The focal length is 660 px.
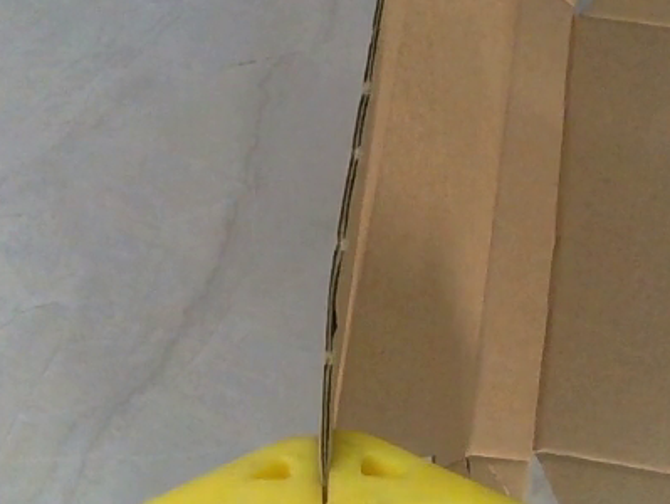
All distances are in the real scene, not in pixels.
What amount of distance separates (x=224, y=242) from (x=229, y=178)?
33 mm

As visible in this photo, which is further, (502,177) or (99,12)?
(99,12)

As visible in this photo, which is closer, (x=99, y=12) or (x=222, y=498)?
(x=222, y=498)

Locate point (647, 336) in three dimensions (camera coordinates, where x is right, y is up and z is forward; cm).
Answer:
(12.8, -3.5, 27.3)

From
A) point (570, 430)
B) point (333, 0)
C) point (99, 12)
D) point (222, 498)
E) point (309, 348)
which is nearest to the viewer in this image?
point (222, 498)

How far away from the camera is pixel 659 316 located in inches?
10.78

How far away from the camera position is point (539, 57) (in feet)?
0.952

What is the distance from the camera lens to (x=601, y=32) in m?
0.296

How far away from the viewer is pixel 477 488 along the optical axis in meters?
0.076

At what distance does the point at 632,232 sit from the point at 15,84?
0.335m

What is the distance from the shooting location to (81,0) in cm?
37.2

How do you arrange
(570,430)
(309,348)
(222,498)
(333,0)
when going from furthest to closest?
(333,0)
(309,348)
(570,430)
(222,498)

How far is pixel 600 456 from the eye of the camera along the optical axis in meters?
0.266

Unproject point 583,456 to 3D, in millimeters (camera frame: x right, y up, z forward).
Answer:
(99, -81, 267)

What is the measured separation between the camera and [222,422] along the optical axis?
319 millimetres

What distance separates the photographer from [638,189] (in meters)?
0.283

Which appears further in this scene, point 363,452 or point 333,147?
point 333,147

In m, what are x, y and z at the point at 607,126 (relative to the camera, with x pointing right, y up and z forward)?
(0.119, 0.055, 0.288)

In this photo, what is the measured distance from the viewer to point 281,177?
33.2cm

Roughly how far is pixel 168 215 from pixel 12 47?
0.487ft

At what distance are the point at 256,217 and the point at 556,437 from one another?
170 mm

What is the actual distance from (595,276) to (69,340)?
257mm

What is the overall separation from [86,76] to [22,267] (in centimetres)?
11.2
